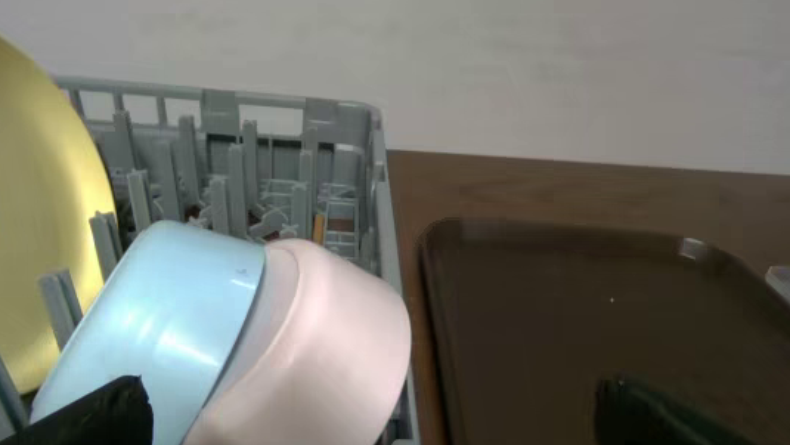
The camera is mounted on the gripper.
Where is the plate at (2, 188) left-right relative to the gripper fingers, and how far?

Measured left/right from the fingertips, the plate at (2, 188) sits 0.204 m to the left.

Along the approach direction, how far must the gripper still advance to reach the plate at (2, 188)?

Counting only the direction the gripper points, the plate at (2, 188) is ahead of the jaw tips by 0.177 m.

